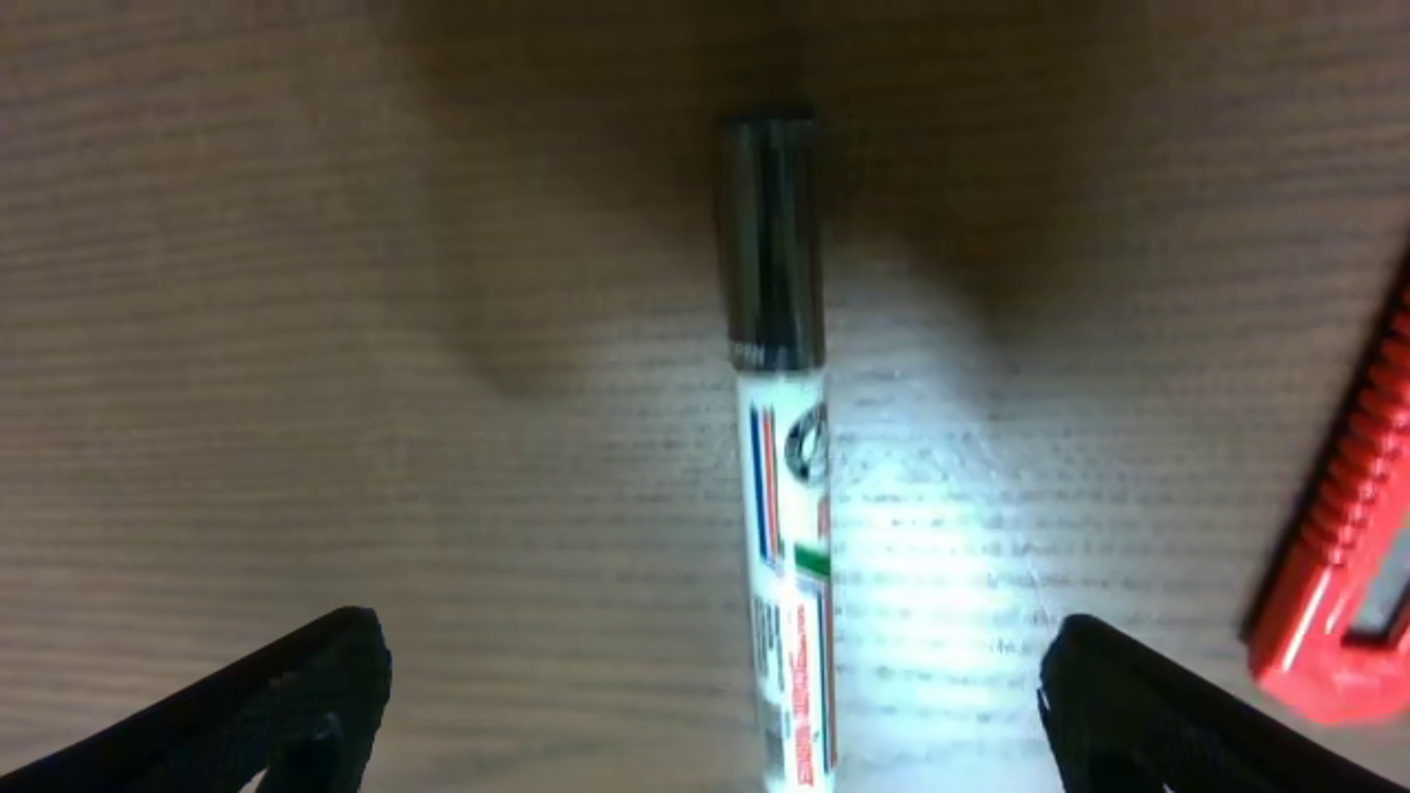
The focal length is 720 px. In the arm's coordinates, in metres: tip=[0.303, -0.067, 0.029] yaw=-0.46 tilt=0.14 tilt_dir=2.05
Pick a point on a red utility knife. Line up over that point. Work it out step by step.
Red utility knife: pixel (1345, 576)
Where the gripper would land: (729, 501)
Gap right in the picture ≈ 0.100 m
Gap up in the picture ≈ -0.002 m
Picture right, in the arm's axes = (cos(yaw), sin(yaw)) = (cos(-0.46), sin(-0.46)) = (0.896, -0.444)
Picture up, in the arm's axes = (-sin(yaw), cos(yaw)) = (0.444, 0.896)
Move = gap right · picture right + gap up · picture up = 0.100 · (0.896, -0.444) + (-0.002) · (0.444, 0.896) = (0.089, -0.046) m
Goal = tip + move = (0.303, -0.067) + (0.089, -0.046) = (0.392, -0.113) m
Distance to move = √(0.089² + (-0.046)²) = 0.100 m
Lined up before the move (within 0.02 m)? 0.100 ≥ 0.02, so no
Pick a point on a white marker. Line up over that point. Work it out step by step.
White marker: pixel (785, 549)
Where the gripper would land: (729, 501)
Gap right in the picture ≈ 0.011 m
Gap up in the picture ≈ 0.001 m
Picture right, in the arm's axes = (cos(yaw), sin(yaw)) = (cos(-0.46), sin(-0.46)) = (0.896, -0.444)
Picture up, in the arm's axes = (-sin(yaw), cos(yaw)) = (0.444, 0.896)
Move = gap right · picture right + gap up · picture up = 0.011 · (0.896, -0.444) + 0.001 · (0.444, 0.896) = (0.010, -0.004) m
Goal = tip + move = (0.303, -0.067) + (0.010, -0.004) = (0.313, -0.071) m
Distance to move = √(0.010² + (-0.004)²) = 0.011 m
Lined up before the move (within 0.02 m)? 0.011 < 0.02, so yes
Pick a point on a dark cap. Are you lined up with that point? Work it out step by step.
Dark cap: pixel (769, 232)
Where the gripper would land: (729, 501)
Gap right in the picture ≈ 0.006 m
Gap up in the picture ≈ 0.051 m
Picture right, in the arm's axes = (cos(yaw), sin(yaw)) = (cos(-0.46), sin(-0.46)) = (0.896, -0.444)
Picture up, in the arm's axes = (-sin(yaw), cos(yaw)) = (0.444, 0.896)
Move = gap right · picture right + gap up · picture up = 0.006 · (0.896, -0.444) + 0.051 · (0.444, 0.896) = (0.028, 0.043) m
Goal = tip + move = (0.303, -0.067) + (0.028, 0.043) = (0.331, -0.024) m
Distance to move = √(0.028² + 0.043²) = 0.051 m
Lined up (within 0.02 m)? 0.051 ≥ 0.02, so no
